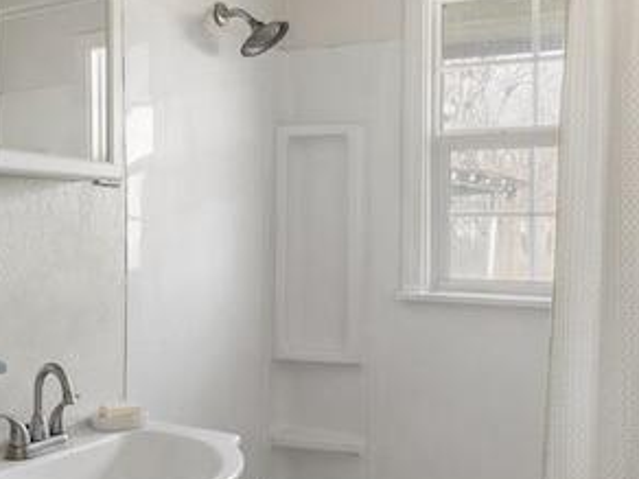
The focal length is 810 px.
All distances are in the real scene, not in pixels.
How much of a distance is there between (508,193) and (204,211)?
3.20 ft

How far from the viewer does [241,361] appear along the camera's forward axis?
2645mm

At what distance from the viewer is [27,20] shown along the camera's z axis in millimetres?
1593

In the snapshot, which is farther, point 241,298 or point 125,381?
point 241,298

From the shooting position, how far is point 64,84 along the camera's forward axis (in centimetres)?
169

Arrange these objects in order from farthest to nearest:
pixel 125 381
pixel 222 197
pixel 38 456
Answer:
1. pixel 222 197
2. pixel 125 381
3. pixel 38 456

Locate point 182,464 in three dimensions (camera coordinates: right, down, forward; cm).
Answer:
(-30, 49, 172)

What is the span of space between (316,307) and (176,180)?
761mm

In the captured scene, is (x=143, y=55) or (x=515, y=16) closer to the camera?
(x=143, y=55)

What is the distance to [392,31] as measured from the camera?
2717mm

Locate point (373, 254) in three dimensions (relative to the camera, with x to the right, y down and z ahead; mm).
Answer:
(173, 52, 2744)

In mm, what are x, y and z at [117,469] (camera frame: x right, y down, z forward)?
(-446, 505, 1738)

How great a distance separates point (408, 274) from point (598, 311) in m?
1.09

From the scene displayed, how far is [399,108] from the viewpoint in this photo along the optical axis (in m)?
2.70

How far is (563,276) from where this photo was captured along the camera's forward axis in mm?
1652

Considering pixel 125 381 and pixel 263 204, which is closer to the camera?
pixel 125 381

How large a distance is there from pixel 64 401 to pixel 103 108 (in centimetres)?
65

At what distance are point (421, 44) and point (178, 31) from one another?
826 millimetres

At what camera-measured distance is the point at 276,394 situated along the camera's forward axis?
2.83 meters

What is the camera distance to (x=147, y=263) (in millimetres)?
2173

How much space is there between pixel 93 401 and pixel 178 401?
0.39m

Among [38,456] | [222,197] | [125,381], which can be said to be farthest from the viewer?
[222,197]

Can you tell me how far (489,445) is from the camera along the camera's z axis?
2.58 metres
